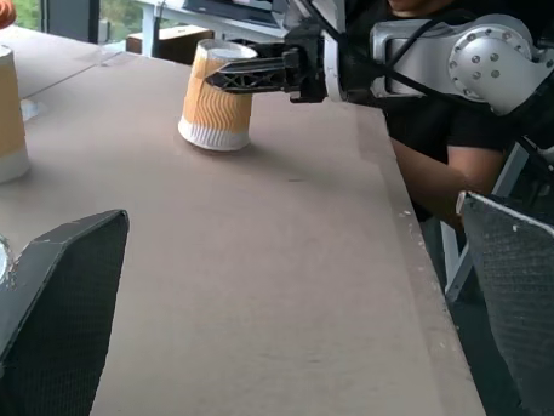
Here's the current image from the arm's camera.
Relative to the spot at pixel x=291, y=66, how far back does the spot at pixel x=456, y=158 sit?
15.0in.
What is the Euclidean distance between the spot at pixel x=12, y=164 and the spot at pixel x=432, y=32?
12.8in.
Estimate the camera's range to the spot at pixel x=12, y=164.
12.6in.
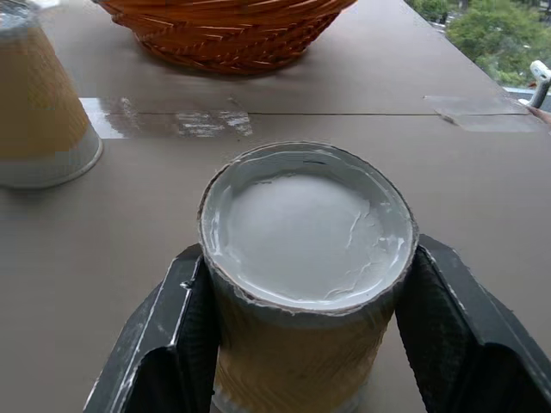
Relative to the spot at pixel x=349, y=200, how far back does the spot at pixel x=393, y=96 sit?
7.5in.
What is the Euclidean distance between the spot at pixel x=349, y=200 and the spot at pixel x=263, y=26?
8.7in.
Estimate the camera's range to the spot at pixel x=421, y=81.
12.0in.
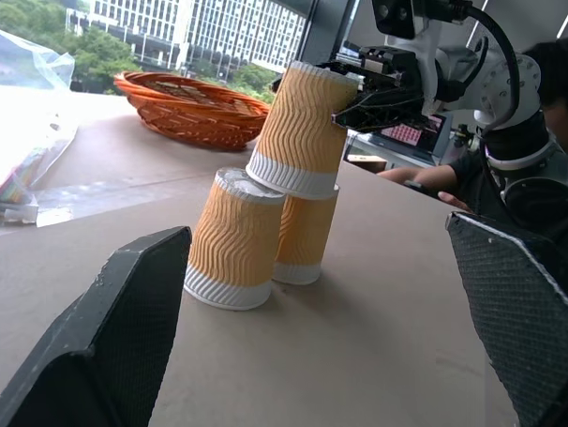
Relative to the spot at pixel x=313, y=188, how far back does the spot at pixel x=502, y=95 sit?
2.3in.
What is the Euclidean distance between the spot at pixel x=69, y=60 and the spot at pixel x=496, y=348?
20.9in.
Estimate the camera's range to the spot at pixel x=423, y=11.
11.4in.
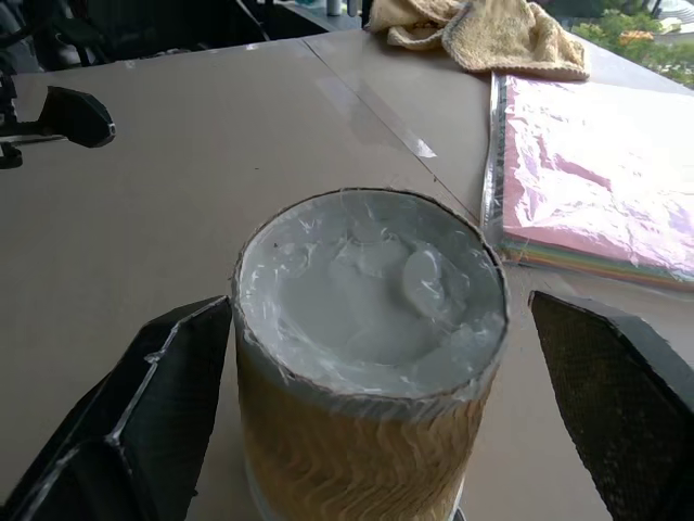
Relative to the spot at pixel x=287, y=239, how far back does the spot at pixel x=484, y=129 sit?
12.1in.
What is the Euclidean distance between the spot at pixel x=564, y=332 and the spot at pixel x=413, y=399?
1.4in.
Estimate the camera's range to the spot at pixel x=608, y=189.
11.8in.
